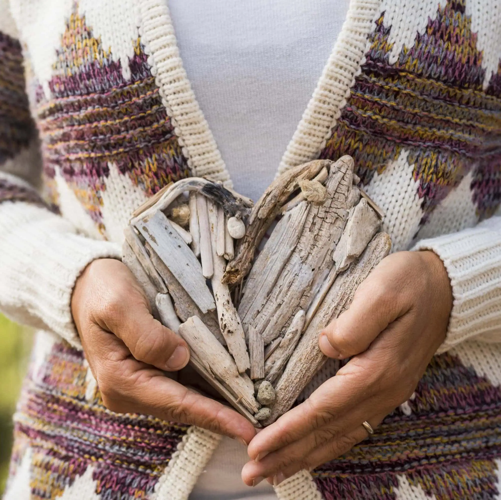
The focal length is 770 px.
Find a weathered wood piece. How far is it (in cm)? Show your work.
Location: (321, 319)
Opposite edges: (265, 424), (381, 232)
Size in pixels = sqrt((381 - 265)^2 + (424 - 232)^2) = 224 px
True size ≈ 12.8 cm
Distance from the camera = focal length * true size / size in pixels = 770 * 12.8 / 224 = 44.0 cm
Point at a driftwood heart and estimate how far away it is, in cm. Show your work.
Location: (259, 288)
Opposite edges: (187, 342), (357, 180)
Size in pixels = sqrt((357 - 187)^2 + (342 - 180)^2) = 235 px
True size ≈ 13.5 cm
Distance from the camera = focal length * true size / size in pixels = 770 * 13.5 / 235 = 44.2 cm
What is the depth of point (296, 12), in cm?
45.5
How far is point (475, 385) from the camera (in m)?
0.482
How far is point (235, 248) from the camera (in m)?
0.450
